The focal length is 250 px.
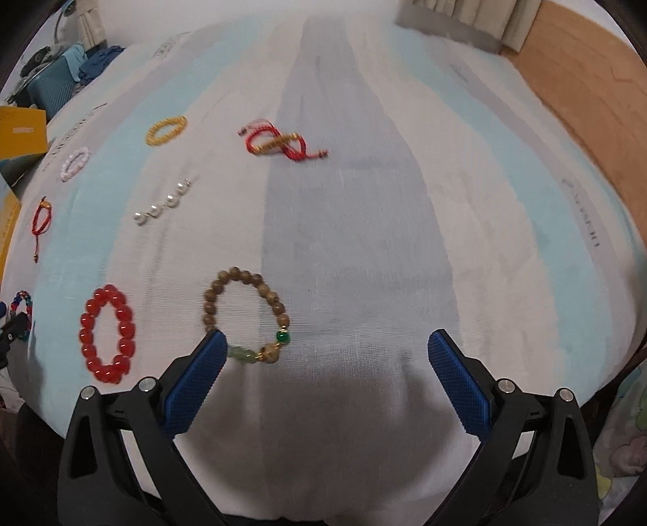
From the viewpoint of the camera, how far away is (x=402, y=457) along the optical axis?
11.9 cm

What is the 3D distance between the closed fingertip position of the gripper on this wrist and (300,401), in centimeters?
5.0

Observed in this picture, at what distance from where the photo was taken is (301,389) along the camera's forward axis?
0.136 meters

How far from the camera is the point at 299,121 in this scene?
25.5cm

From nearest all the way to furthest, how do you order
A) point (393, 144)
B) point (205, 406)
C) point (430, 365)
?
point (205, 406) → point (430, 365) → point (393, 144)

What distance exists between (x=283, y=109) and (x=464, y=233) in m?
0.257

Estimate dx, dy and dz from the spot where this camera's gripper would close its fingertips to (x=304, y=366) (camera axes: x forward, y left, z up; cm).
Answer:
(1.3, 1.7, -2.6)

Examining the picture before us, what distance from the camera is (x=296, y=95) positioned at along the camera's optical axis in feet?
0.972

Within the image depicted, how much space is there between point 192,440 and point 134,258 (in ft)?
0.478

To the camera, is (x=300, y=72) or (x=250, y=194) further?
(x=300, y=72)

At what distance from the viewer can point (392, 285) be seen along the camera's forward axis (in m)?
0.173

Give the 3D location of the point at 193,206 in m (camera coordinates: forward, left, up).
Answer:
(0.185, 0.115, 0.048)

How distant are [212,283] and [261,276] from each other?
3.5 centimetres

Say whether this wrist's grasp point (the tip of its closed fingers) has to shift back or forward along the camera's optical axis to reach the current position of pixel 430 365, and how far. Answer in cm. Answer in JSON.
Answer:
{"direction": "forward", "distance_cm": 2.0}

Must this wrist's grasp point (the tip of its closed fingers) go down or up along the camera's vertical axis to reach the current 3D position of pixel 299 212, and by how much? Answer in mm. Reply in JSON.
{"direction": "up", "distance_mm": 76}

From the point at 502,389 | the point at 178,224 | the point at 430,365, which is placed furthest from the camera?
the point at 178,224

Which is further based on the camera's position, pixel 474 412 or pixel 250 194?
pixel 250 194

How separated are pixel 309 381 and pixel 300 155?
0.190 m

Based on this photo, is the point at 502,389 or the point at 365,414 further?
the point at 365,414

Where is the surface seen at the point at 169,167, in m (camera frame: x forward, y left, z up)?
(0.205, 0.167, 0.099)

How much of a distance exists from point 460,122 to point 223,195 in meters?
0.371

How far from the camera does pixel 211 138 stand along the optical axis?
9.09 inches

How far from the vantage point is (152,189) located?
7.50 inches

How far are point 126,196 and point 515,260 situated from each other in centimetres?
39.8

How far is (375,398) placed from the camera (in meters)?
0.137

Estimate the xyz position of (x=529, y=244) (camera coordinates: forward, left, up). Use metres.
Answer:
(0.210, -0.221, 0.021)

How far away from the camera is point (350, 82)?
0.344 meters
